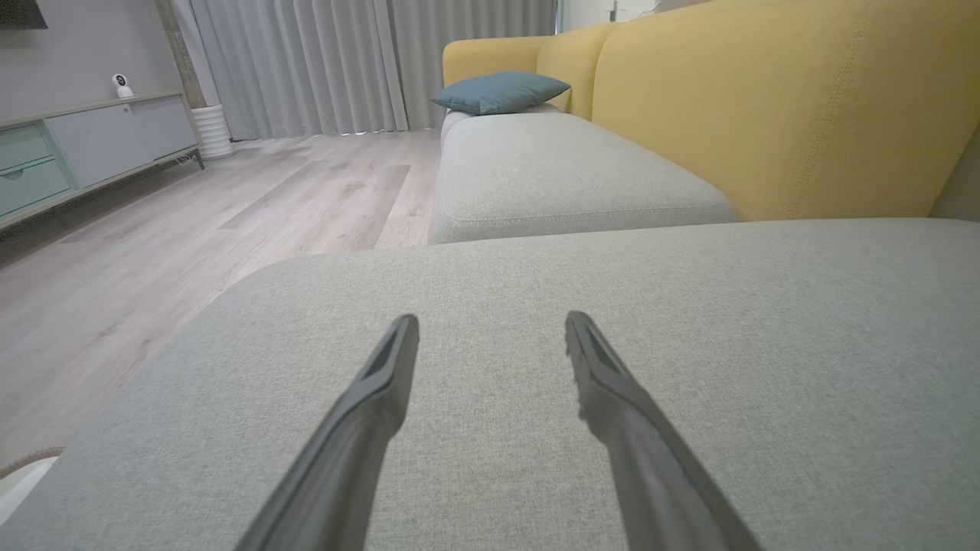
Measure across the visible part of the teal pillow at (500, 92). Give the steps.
Physical size ≈ 59.9 cm
Opposite edges: (439, 97), (569, 87)
Size in pixels = √((569 − 439)² + (97 − 87)²) = 130 px
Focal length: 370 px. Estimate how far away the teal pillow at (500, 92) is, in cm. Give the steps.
Depth = focal length × physical size ÷ size in pixels = 370 × 59.9 ÷ 130 = 170.5 cm
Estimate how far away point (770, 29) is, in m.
0.617
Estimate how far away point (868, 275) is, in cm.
33.6
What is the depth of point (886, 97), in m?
0.506
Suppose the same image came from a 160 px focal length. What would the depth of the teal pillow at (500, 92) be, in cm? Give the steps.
Depth = focal length × physical size ÷ size in pixels = 160 × 59.9 ÷ 130 = 73.7 cm
